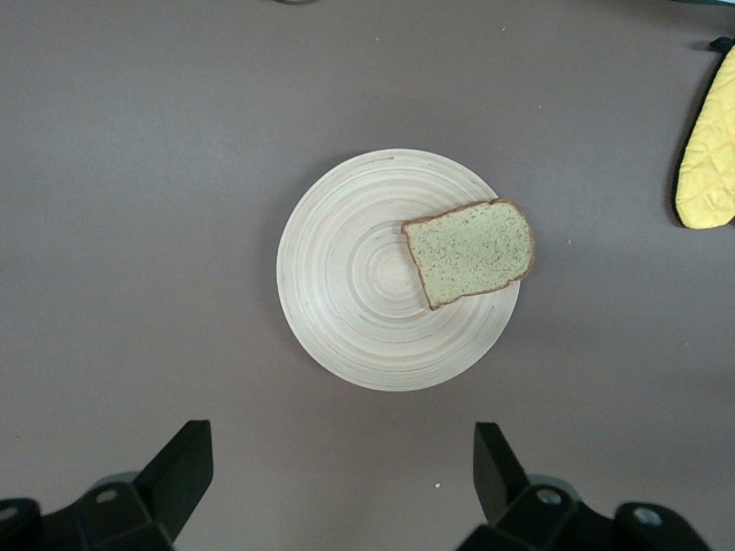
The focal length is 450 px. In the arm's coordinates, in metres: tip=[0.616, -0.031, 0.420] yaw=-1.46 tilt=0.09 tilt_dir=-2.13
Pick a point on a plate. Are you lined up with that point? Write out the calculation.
Plate: at (346, 297)
Where the gripper would land: (340, 284)
Gap right in the picture ≈ 0.006 m
Gap up in the picture ≈ -0.018 m
Picture right, in the arm's axes = (cos(yaw), sin(yaw)) = (cos(-1.46), sin(-1.46)) = (0.111, -0.994)
Picture up, in the arm's axes = (-sin(yaw), cos(yaw)) = (0.994, 0.111)
Move = gap right × picture right + gap up × picture up = 0.006 × (0.111, -0.994) + (-0.018) × (0.994, 0.111) = (-0.017, -0.008) m
New position = tip + move = (0.616, -0.031) + (-0.017, -0.008) = (0.599, -0.039) m
Length of the move = √((-0.017)² + (-0.008)²) = 0.019 m
Lined up (within 0.02 m)? 0.019 < 0.02, so yes
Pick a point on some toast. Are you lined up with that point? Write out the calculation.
Toast: at (472, 250)
Where the gripper would land: (340, 284)
Gap right in the picture ≈ 0.160 m
Gap up in the picture ≈ 0.042 m
Picture right, in the arm's axes = (cos(yaw), sin(yaw)) = (cos(-1.46), sin(-1.46)) = (0.111, -0.994)
Picture up, in the arm's axes = (-sin(yaw), cos(yaw)) = (0.994, 0.111)
Move = gap right × picture right + gap up × picture up = 0.160 × (0.111, -0.994) + 0.042 × (0.994, 0.111) = (0.060, -0.154) m
New position = tip + move = (0.616, -0.031) + (0.060, -0.154) = (0.676, -0.185) m
Length of the move = √(0.060² + (-0.154)²) = 0.165 m
Lined up (within 0.02 m)? 0.165 ≥ 0.02, so no
